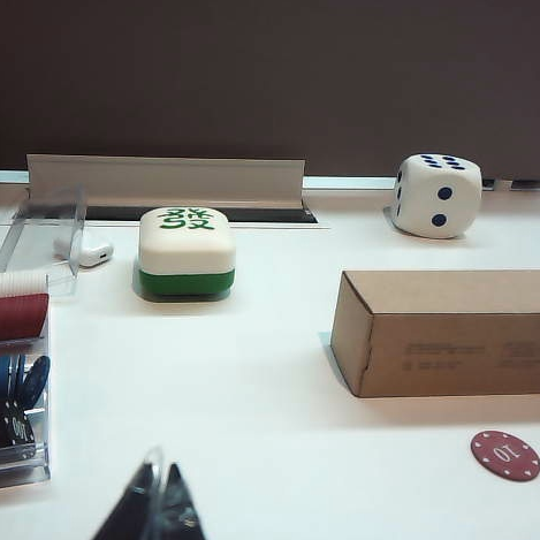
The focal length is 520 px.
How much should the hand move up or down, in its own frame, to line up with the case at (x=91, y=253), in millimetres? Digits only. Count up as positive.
-153
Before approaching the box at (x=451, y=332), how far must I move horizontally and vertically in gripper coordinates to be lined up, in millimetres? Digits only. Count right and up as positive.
[167, -121]
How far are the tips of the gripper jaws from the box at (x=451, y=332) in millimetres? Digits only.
302
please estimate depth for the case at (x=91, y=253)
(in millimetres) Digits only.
518
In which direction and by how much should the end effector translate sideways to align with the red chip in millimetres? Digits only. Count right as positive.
187
